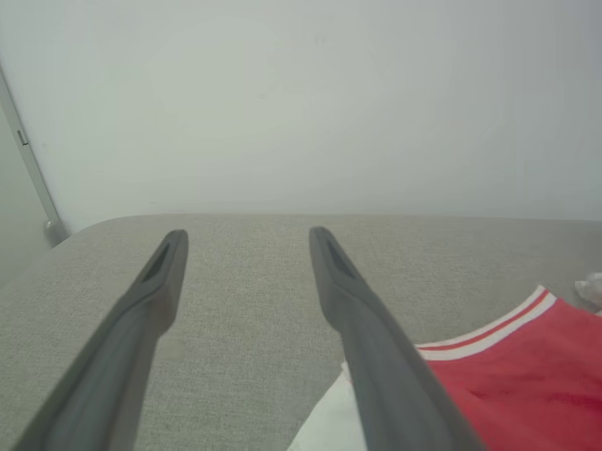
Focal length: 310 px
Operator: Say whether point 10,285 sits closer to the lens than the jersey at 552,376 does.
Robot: Nope.
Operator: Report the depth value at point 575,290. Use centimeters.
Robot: Its depth is about 32.1 centimeters.
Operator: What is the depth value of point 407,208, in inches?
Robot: 26.2 inches, roughly.
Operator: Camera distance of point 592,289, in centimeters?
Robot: The depth is 31.4 centimeters.
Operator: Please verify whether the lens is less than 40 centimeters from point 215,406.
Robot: Yep.
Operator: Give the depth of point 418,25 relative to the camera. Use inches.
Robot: I'd estimate 20.1 inches.
